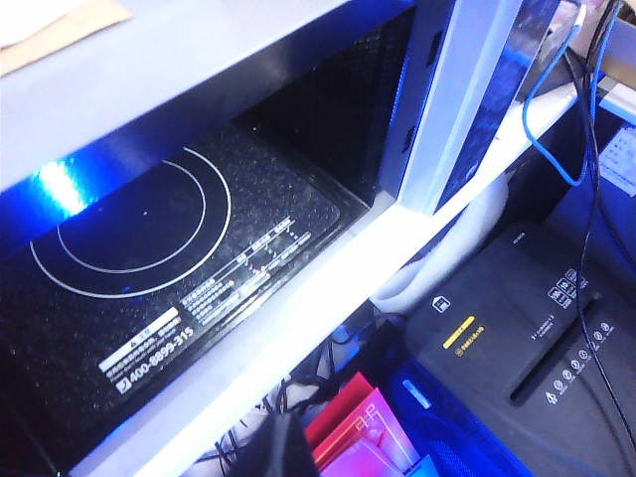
**Question:** Using depth, how far is the paper shredder at <517, 348> from the ringed cavity floor at <150, 258>?
**Answer:** 510 millimetres

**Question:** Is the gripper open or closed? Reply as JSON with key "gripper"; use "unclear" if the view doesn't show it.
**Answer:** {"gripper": "unclear"}

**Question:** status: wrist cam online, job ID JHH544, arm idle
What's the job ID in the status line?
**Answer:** JHH544

**Question:** From where this photo was taken, how far away is the spot at <328, 269>?
**Answer:** 394 millimetres

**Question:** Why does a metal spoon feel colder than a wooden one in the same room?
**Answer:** Metal conducts heat away from your hand faster than wood does.

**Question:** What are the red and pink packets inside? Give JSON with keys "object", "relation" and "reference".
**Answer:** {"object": "red and pink packets", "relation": "in", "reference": "blue bin"}

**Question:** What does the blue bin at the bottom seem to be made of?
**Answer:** Plastic, by the look of it

